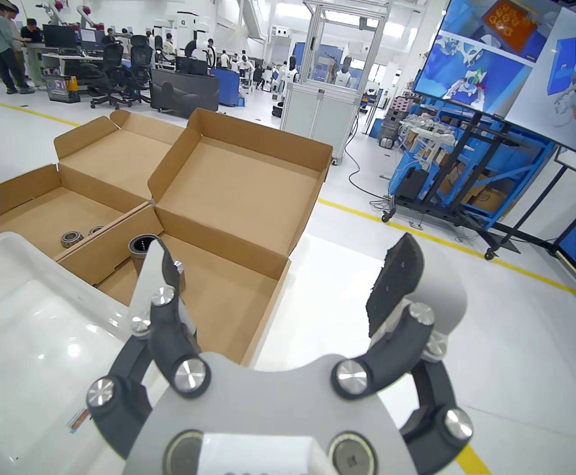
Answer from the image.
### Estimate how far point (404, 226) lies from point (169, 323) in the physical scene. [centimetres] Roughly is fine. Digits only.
218

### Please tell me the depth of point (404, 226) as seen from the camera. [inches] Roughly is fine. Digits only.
76

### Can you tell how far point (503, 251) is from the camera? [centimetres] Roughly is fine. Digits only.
187

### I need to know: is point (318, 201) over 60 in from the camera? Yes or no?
Yes

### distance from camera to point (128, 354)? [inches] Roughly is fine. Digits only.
3

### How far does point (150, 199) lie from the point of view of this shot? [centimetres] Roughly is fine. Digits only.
47

